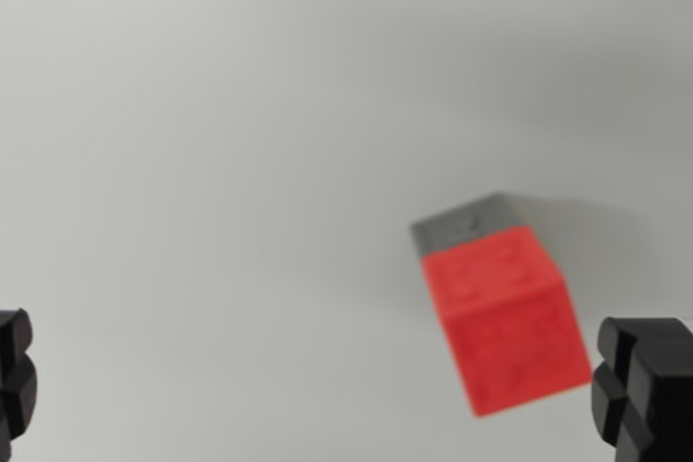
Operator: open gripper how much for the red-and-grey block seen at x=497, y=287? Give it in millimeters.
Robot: Roughly 53 millimeters.
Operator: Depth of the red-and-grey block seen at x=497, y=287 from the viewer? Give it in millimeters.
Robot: Roughly 304 millimeters.
